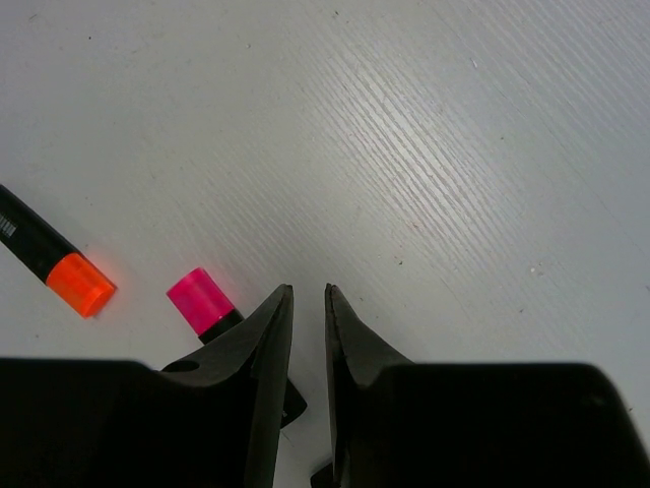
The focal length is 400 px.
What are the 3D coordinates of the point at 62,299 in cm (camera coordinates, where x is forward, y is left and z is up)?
(25.4, 17.0, -3.2)

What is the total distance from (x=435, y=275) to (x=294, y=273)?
8.2 centimetres

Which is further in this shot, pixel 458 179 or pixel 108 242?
pixel 108 242

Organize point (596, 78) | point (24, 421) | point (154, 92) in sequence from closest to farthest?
point (24, 421)
point (596, 78)
point (154, 92)

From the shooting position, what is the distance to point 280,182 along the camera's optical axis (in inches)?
9.25

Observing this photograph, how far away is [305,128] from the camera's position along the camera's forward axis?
0.232 meters

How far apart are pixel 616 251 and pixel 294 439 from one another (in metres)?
0.216

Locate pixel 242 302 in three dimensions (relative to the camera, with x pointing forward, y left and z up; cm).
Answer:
(24.2, 5.0, -3.2)

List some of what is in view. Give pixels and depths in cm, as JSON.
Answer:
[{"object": "pink highlighter", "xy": [203, 303], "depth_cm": 22.8}]

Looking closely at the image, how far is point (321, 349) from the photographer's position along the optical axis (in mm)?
239

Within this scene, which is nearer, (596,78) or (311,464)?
(596,78)

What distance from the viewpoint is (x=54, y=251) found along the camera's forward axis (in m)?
0.238

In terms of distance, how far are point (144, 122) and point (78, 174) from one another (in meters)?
0.054

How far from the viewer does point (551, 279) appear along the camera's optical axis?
8.76 inches

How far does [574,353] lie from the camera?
224mm

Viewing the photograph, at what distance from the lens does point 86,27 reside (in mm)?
242

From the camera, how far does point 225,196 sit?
9.40 inches

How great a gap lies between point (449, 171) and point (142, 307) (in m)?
0.203
